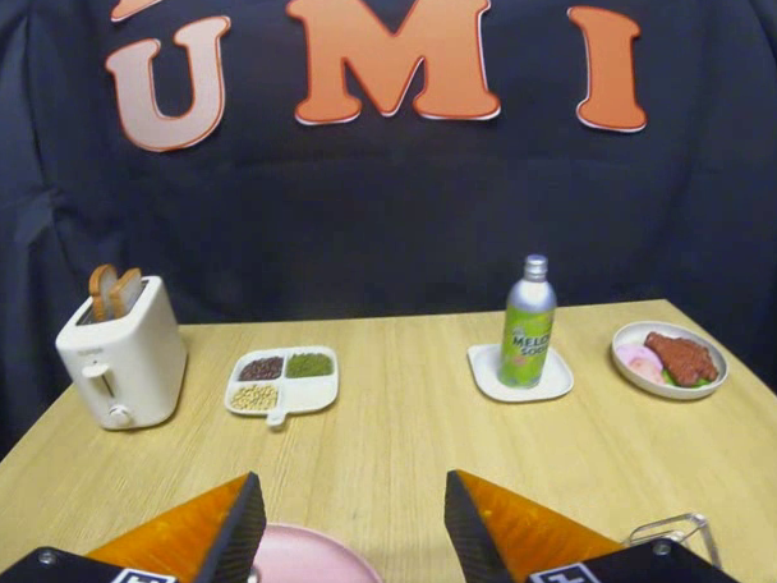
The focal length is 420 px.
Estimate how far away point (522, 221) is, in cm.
71.8
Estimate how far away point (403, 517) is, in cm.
36.2
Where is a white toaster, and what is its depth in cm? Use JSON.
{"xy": [124, 352], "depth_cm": 44.8}
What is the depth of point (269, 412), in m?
0.52
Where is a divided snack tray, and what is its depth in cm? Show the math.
Position in the image: (307, 393)
Opposite edges: (226, 390), (338, 383)
Apparent span = sqrt((338 - 226)^2 + (390 - 383)^2) = 112 px
Physical span: about 16.3 cm
Distance from the camera = focal length * physical span / apparent span = 420 * 16.3 / 112 = 61.1 cm
